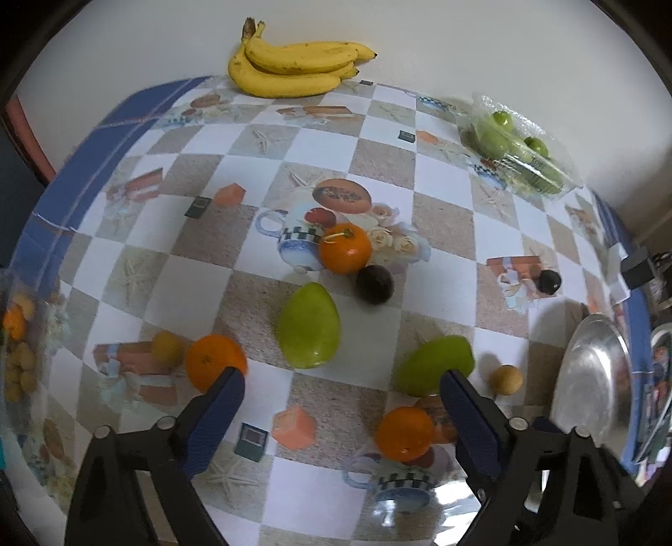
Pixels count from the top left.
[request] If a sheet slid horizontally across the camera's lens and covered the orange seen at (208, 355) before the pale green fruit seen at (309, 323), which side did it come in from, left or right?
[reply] Left
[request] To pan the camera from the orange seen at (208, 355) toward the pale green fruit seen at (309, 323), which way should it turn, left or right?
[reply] Right
